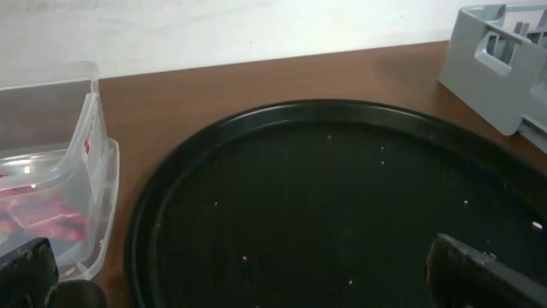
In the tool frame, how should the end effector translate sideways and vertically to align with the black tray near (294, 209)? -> 4.4 cm to the right, then 15.0 cm down
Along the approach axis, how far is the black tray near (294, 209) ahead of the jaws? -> 20.3 cm
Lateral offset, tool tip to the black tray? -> 4.4 cm to the right
